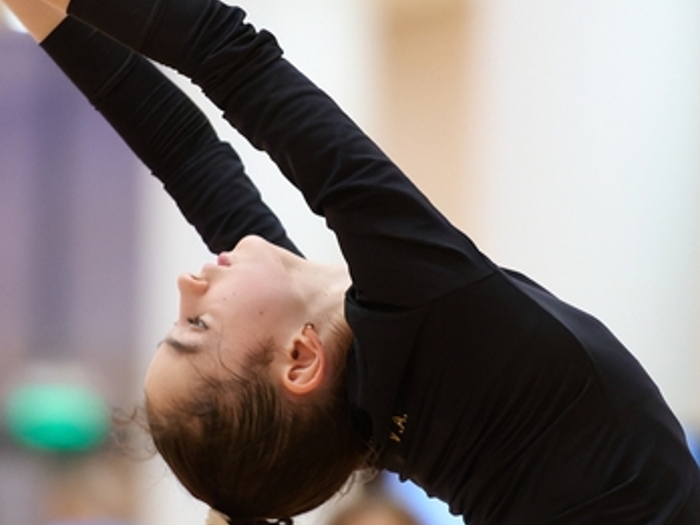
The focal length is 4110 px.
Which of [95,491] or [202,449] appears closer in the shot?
[202,449]

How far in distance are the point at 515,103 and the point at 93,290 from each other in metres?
23.3

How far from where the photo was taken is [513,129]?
16.9 meters

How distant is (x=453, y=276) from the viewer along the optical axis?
5.52 metres

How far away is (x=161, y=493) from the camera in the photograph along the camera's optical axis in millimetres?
22076

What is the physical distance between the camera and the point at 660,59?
16496mm

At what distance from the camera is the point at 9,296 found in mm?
39620

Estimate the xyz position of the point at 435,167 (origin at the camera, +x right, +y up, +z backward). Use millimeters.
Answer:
(636, 703, -30574)

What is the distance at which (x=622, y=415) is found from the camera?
5.77 meters

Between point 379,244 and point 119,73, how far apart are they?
1.43 m

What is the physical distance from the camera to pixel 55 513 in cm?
2079

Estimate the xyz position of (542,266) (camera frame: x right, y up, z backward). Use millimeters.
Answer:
(779, -16, -16677)

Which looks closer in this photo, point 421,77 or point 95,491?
point 95,491

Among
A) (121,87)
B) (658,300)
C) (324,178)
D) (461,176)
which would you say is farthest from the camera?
(461,176)

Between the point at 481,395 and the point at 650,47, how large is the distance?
10946 mm

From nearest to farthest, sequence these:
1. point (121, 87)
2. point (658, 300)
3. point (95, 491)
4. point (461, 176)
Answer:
point (121, 87)
point (658, 300)
point (95, 491)
point (461, 176)

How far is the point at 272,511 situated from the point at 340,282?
0.36 metres

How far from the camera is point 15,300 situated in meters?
39.7

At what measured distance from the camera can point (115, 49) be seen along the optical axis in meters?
6.77

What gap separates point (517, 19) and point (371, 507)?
6.03m

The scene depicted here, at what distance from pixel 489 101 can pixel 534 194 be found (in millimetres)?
821

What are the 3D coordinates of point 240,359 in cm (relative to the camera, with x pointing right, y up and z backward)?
(-16, -14, -594)

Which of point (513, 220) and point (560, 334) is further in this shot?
point (513, 220)
